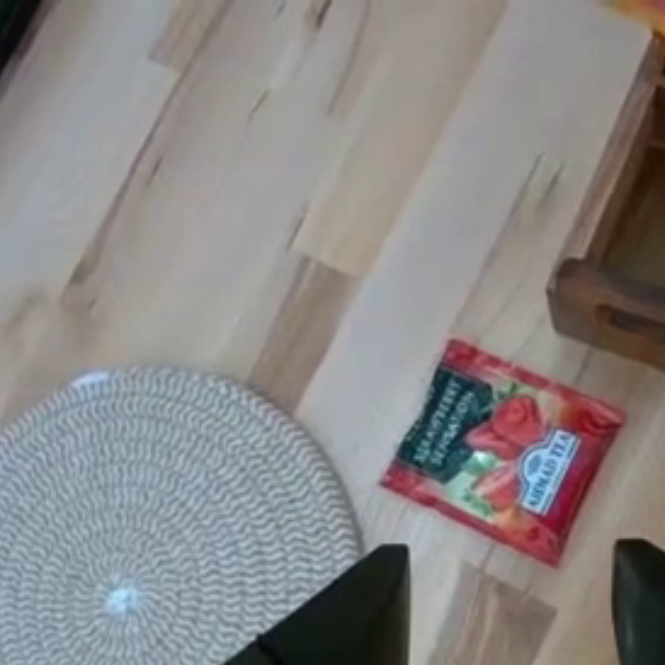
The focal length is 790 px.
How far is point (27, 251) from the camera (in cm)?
36.7
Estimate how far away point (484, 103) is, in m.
0.333
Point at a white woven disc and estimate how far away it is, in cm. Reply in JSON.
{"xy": [151, 525], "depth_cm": 32.3}
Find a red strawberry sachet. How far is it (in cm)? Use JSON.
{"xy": [506, 440], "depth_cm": 30.3}
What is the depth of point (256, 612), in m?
0.309
